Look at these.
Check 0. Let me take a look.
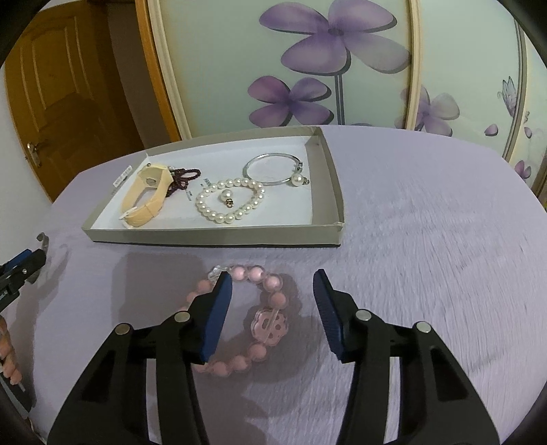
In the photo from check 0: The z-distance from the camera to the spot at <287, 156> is 265mm.
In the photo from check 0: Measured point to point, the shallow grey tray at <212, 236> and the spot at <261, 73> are 601mm apart.
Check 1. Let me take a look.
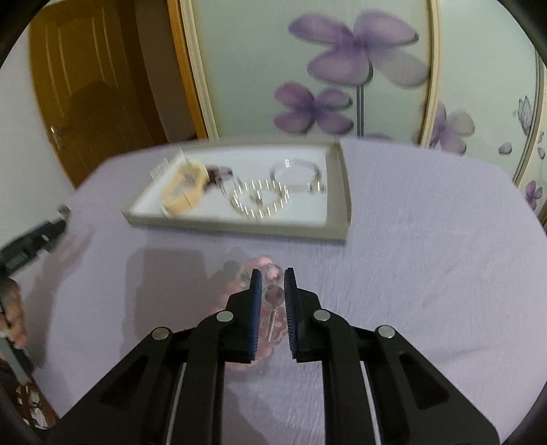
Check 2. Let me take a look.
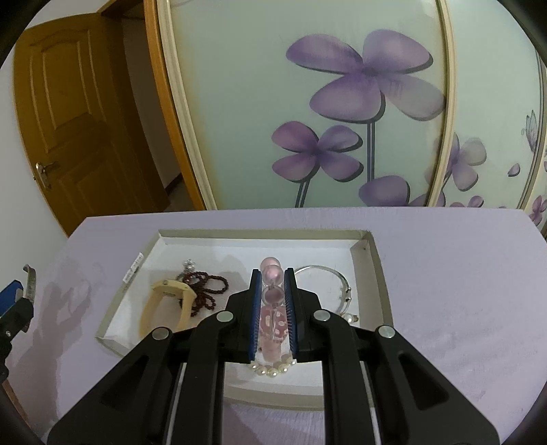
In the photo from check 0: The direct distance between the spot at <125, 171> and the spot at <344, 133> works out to 355mm.
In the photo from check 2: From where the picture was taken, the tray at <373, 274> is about 201mm away.
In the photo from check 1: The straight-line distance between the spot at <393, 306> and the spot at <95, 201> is 539mm.
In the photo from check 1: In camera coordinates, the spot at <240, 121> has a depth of 715mm.
